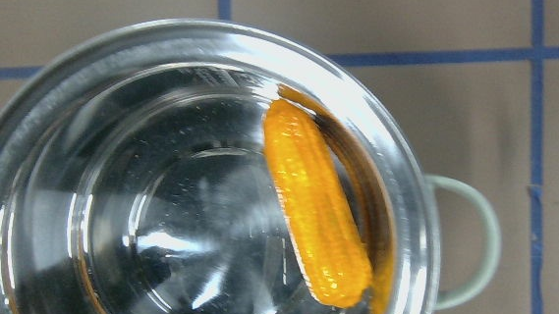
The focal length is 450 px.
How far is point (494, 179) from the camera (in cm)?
35.7
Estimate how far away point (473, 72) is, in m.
0.352
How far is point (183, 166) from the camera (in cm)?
32.5
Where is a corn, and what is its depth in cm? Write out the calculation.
Pixel: (332, 259)
Endpoints: (275, 100), (350, 306)
Span in the image = √((350 − 275)² + (306 − 100)²) = 219 px
Physical span ≈ 13.1 cm
Depth = focal length × physical span / span in the image = 450 × 13.1 / 219 = 26.9 cm
